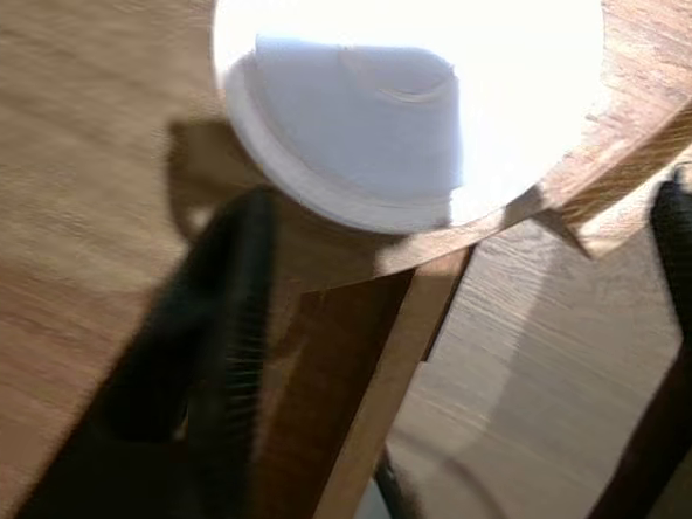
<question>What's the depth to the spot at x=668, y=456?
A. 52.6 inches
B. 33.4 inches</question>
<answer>B</answer>
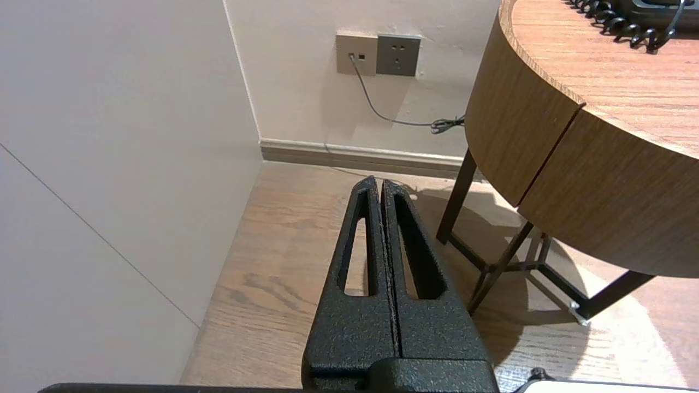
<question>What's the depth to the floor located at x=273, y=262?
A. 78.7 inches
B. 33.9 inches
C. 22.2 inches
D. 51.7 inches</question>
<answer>B</answer>
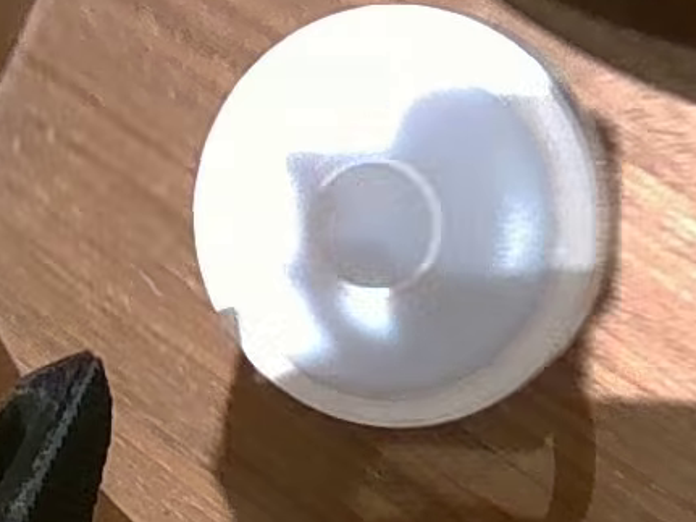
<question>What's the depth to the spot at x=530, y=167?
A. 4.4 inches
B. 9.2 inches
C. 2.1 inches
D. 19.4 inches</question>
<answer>B</answer>
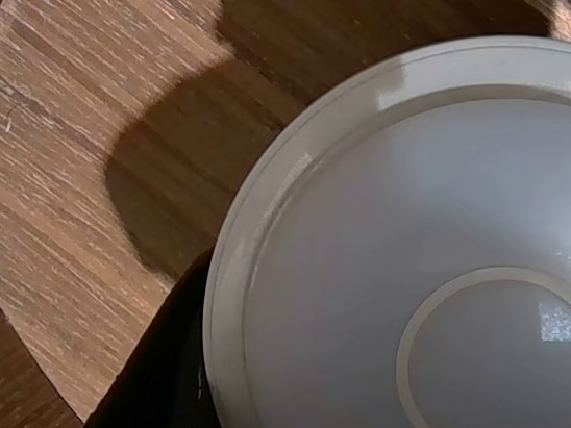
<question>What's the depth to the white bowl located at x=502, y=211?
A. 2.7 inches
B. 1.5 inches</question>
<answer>A</answer>
